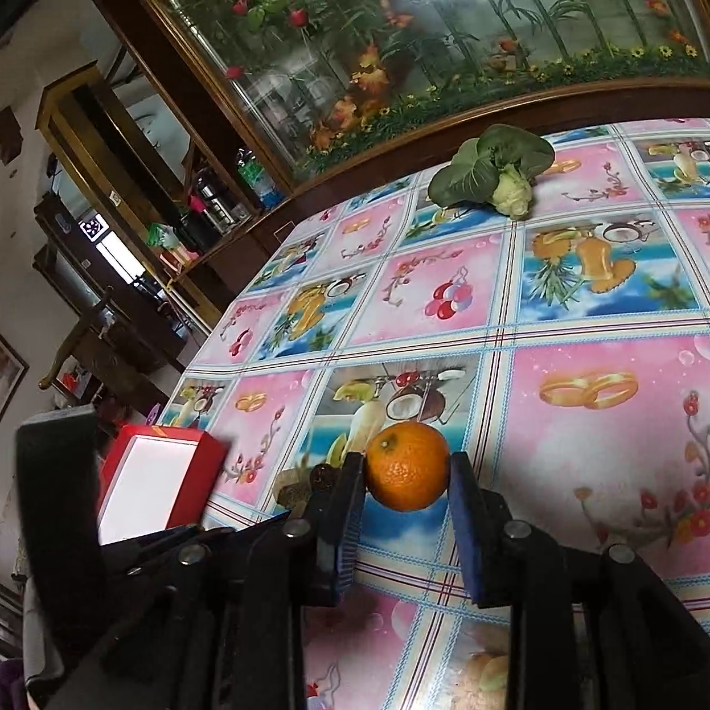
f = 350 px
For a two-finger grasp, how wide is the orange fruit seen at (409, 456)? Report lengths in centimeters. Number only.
2.8
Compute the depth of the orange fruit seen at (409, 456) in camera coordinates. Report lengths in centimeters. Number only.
11.0
